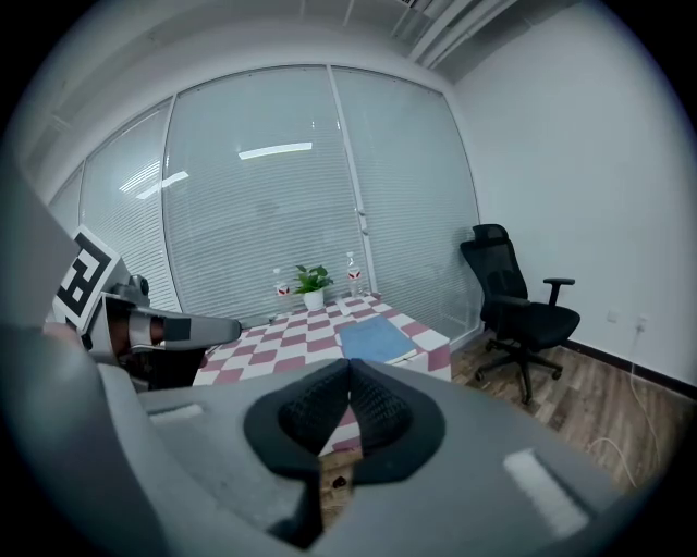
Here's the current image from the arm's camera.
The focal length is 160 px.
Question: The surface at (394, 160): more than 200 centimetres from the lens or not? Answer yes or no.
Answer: No

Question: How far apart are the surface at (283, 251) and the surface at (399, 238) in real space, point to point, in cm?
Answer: About 67.3 centimetres

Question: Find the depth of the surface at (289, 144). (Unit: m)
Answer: About 0.721 metres

